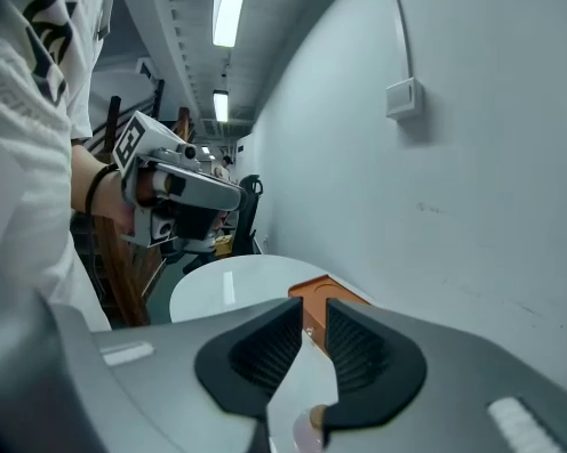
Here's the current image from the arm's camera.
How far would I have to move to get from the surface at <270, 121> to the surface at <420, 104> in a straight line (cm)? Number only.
187.2
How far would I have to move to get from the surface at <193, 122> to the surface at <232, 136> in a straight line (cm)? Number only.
95.2
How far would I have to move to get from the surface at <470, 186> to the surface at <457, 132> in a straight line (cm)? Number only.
11.8
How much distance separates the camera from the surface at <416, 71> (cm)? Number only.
25.9
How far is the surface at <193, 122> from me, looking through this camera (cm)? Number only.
320.5
